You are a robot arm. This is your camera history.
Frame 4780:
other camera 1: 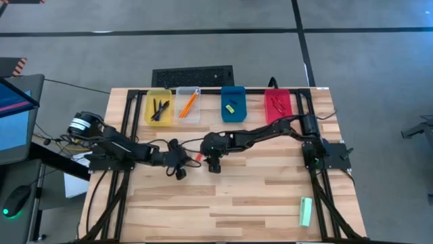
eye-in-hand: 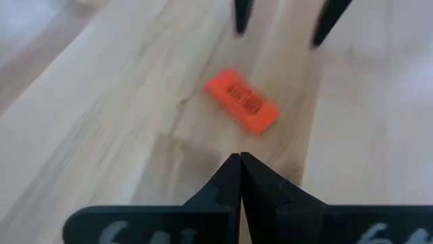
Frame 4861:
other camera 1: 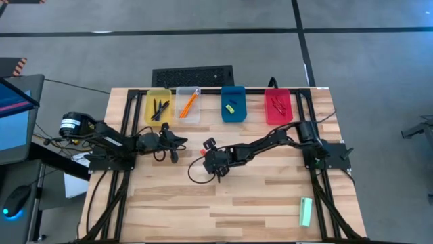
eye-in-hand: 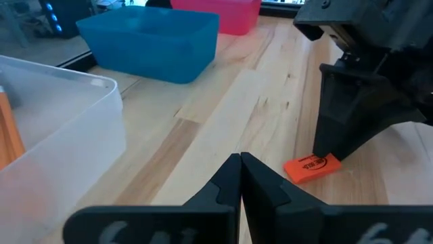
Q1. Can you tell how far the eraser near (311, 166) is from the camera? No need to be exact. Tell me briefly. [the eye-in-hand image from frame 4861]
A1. Around 19 centimetres.

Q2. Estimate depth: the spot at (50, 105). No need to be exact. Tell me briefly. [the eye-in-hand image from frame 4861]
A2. Maybe 25 centimetres.

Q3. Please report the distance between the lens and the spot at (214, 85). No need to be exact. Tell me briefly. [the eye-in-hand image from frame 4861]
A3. Roughly 31 centimetres.

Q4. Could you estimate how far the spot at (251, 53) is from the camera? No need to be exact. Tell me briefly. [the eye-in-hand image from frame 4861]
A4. Its depth is about 40 centimetres.

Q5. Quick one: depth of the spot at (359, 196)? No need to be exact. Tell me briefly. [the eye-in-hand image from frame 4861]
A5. It's 18 centimetres away.

